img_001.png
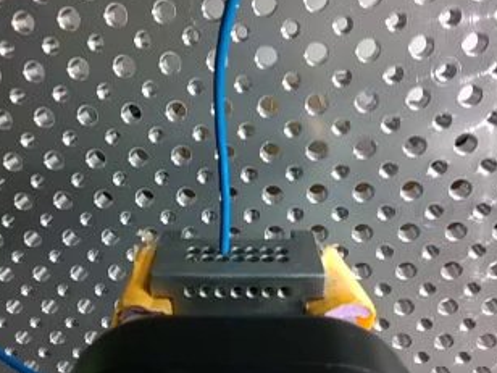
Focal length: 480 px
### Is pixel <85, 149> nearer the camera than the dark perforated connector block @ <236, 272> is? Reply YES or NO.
NO

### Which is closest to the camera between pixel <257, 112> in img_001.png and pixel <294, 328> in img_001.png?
pixel <294, 328> in img_001.png

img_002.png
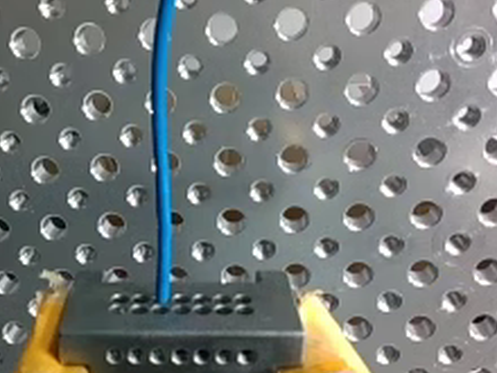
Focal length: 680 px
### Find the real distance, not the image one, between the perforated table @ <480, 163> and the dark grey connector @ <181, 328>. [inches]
5.3 inches

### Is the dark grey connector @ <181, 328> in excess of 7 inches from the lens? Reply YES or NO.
NO

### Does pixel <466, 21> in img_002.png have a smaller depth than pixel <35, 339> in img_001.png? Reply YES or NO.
YES

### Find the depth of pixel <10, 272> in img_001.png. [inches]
9.7 inches

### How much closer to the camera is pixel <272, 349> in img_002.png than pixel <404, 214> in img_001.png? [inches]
4.2 inches

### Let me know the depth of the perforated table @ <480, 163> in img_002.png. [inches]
8.5 inches

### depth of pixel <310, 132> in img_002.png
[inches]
8.4 inches

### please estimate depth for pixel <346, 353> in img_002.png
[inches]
4.7 inches

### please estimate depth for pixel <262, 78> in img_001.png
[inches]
8.0 inches

